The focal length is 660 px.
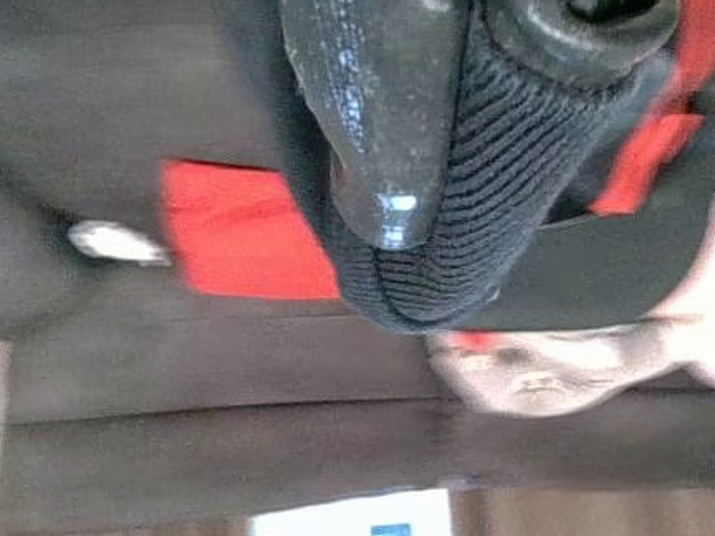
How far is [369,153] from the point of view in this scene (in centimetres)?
6.9

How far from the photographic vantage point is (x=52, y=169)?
967 mm

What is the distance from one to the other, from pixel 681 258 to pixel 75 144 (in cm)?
76.9

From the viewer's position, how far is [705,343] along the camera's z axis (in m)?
1.038

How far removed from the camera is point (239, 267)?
1035mm

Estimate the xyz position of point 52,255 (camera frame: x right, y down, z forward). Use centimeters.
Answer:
(-48.3, -1.9, 110.9)

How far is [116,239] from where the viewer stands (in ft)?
3.633

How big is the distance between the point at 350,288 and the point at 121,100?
0.838m

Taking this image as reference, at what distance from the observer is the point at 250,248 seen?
0.984 m

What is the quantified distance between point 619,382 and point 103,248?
34.68 inches

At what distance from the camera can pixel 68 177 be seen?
980 millimetres

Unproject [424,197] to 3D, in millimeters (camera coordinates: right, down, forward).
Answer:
(8, -8, 74)

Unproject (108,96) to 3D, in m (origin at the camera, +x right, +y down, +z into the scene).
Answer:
(-0.308, -0.213, 0.866)

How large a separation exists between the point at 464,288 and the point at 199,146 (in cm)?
85.4

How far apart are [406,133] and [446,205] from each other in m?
0.013

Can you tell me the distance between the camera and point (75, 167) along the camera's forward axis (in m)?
0.961

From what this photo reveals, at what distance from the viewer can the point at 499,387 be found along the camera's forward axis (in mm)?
1142
